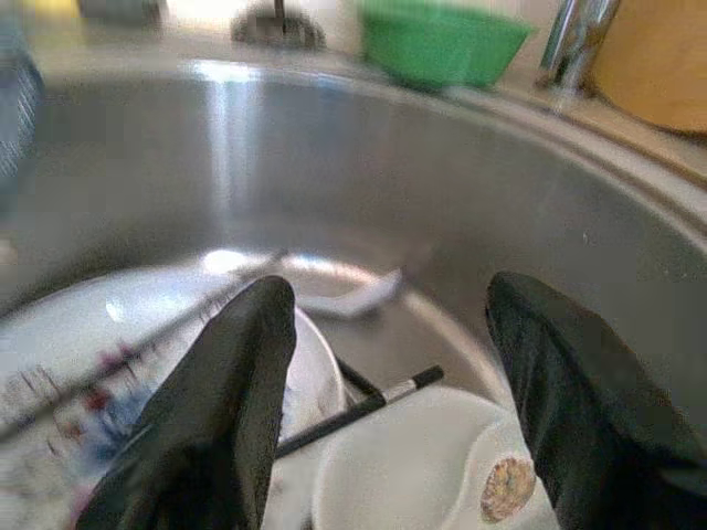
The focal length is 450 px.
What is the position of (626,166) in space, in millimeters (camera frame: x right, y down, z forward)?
(153, -50, 249)

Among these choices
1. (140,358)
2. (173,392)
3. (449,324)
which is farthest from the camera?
(449,324)

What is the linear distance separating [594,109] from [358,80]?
170mm

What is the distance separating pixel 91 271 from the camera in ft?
1.001

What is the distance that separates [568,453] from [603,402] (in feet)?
0.043

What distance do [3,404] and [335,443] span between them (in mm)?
178

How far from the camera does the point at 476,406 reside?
0.865 feet

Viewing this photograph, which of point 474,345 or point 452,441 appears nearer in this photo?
point 452,441

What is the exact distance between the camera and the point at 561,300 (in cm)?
8.1

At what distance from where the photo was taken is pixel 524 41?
0.326 m

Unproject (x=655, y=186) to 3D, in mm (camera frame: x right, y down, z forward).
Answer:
(158, -37, 234)

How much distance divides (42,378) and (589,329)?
288 millimetres

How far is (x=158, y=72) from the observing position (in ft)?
0.925

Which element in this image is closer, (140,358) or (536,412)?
(536,412)

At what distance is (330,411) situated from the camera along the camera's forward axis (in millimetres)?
258

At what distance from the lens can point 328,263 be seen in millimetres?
360

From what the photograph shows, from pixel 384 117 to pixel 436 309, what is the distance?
0.145 metres

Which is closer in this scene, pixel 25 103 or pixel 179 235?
pixel 25 103

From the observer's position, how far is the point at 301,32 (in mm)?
344

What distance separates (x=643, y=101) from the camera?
310 millimetres

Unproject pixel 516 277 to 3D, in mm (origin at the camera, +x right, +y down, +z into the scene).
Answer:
(34, 4, 95)

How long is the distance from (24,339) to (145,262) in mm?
86

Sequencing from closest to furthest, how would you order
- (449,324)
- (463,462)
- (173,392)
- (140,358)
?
(173,392)
(463,462)
(140,358)
(449,324)
